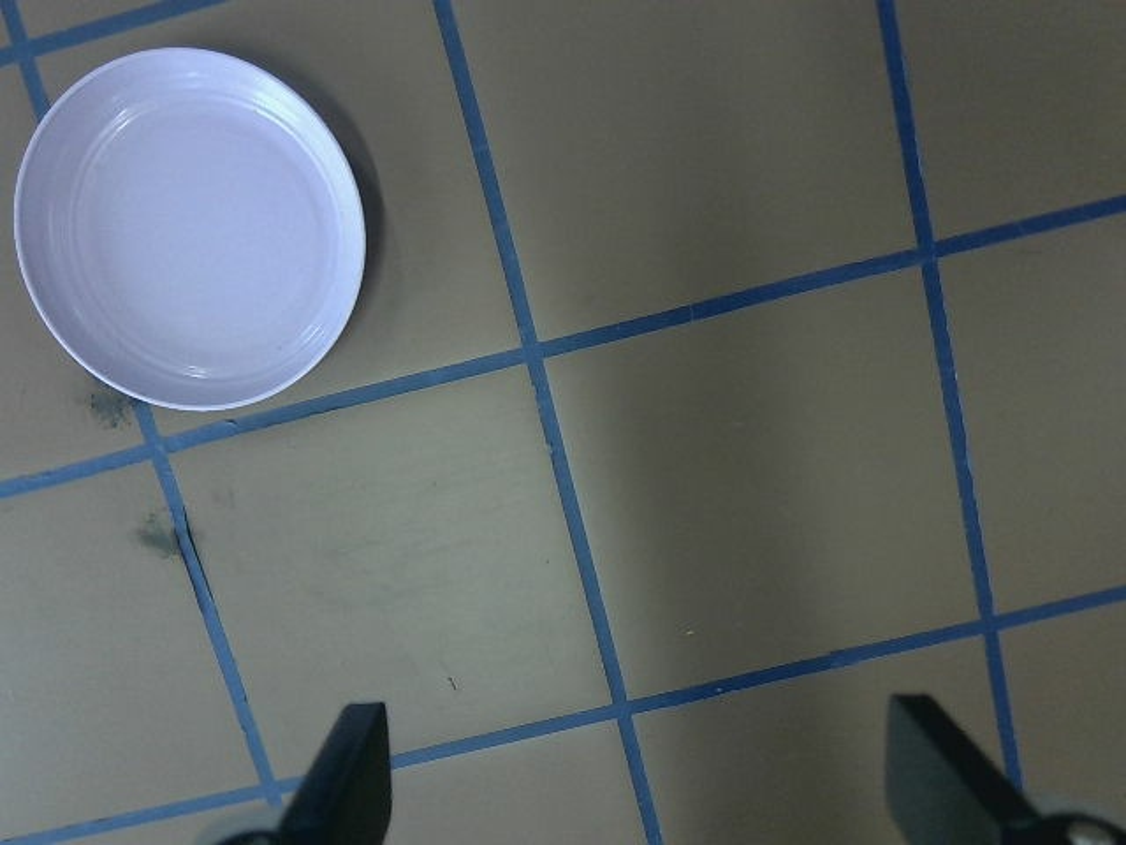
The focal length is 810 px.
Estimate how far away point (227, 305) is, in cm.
48.3
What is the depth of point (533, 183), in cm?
47.4
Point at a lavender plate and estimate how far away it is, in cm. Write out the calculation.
Location: (189, 226)
Edge pixels: (189, 48), (189, 411)
Apparent size = 411 − 48 = 363 px
Actual size ≈ 20.0 cm
Distance = focal length × actual size / apparent size = 810 × 20.0 / 363 = 44.6 cm
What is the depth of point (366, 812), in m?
0.129
